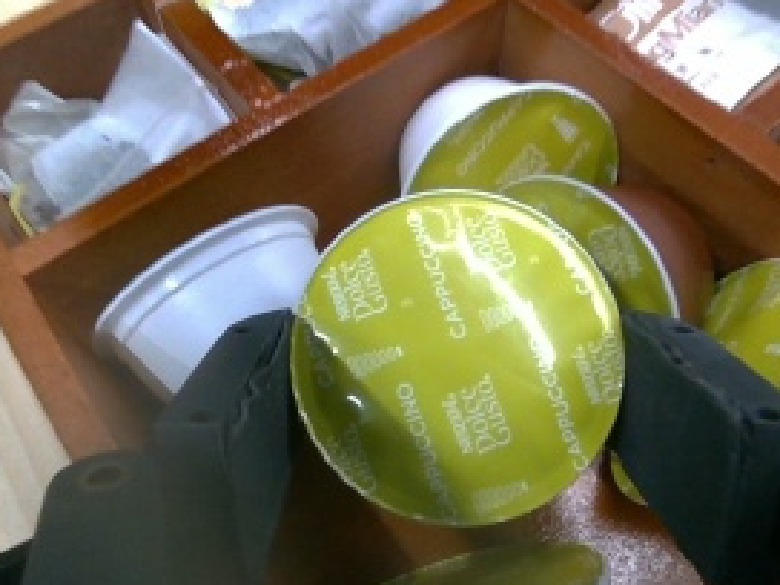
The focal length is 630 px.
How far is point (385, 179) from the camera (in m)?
0.158
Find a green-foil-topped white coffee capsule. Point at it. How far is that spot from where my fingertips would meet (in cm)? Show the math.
Where the fingertips would meet: pixel (452, 354), depth ≈ 11.2 cm
Green-foil-topped white coffee capsule: pixel (457, 345), depth ≈ 8.6 cm
Forward = object depth - fingertip depth = 8.6 - 11.2 = -2.6 cm
Right of the fingertips ≈ -0.1 cm
Down from the fingertips ≈ -0.3 cm
Straight-line distance = sqrt(forward^2 + right^2 + down^2) = sqrt((-2.6)^2 + (-0.1)^2 + (-0.3)^2) = 2.6 cm
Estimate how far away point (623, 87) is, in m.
0.131
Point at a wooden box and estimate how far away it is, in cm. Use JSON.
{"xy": [305, 150], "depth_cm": 13.6}
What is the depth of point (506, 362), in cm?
8.5
